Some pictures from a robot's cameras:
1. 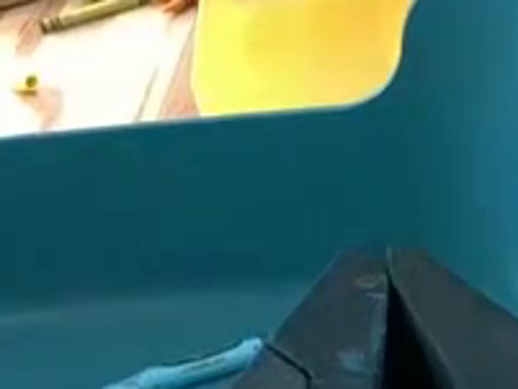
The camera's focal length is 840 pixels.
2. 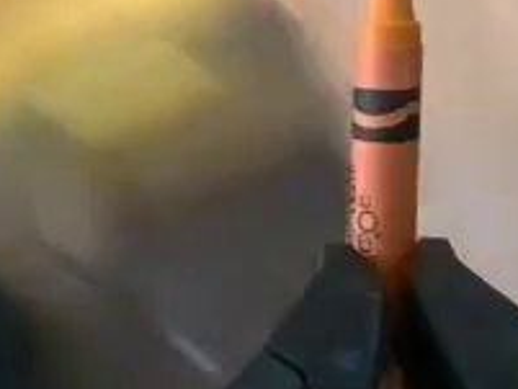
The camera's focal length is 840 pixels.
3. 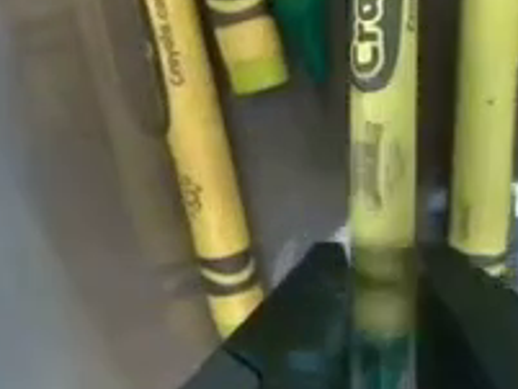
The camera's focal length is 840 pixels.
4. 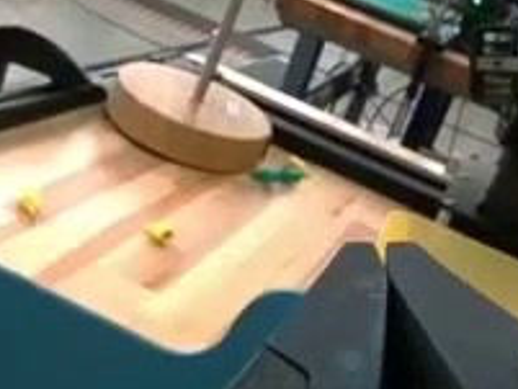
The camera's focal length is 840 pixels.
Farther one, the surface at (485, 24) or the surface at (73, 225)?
The surface at (485, 24).

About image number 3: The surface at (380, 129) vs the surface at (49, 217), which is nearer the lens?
The surface at (380, 129).

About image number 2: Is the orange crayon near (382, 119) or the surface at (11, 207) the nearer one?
The orange crayon near (382, 119).

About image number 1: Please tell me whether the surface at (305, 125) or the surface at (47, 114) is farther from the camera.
The surface at (47, 114).

